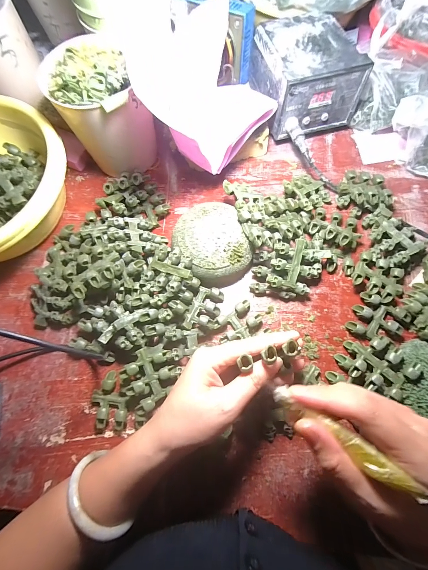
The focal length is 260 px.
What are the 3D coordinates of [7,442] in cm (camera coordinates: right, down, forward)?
(-22.7, 17.3, 28.2)

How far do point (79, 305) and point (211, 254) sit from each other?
0.17 m

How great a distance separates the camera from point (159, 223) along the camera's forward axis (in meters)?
0.36

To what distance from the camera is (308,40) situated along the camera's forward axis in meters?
0.34

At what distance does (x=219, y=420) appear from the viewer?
0.660 ft

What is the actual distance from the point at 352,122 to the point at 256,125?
0.534 feet

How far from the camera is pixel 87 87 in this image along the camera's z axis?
0.28 meters

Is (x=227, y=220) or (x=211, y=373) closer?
(x=211, y=373)

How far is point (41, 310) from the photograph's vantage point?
0.995ft

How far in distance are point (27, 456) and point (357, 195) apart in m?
0.49

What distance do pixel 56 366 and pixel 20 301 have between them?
4.04 inches

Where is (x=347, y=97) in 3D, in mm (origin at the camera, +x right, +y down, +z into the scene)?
(183, -258, 352)

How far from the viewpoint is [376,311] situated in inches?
12.26

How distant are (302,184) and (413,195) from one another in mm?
160

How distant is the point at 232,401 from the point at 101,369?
177mm

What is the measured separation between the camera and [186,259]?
0.980ft

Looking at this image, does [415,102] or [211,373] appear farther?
[415,102]

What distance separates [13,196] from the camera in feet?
1.03

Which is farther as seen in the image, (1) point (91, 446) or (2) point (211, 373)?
(1) point (91, 446)

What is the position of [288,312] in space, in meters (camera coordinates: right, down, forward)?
(0.093, 0.035, 0.321)

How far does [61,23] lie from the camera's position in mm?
392

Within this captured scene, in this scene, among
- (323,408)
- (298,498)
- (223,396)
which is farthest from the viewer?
(298,498)

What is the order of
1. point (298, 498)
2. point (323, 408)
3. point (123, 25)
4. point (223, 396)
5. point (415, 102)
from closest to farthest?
point (323, 408), point (223, 396), point (298, 498), point (123, 25), point (415, 102)
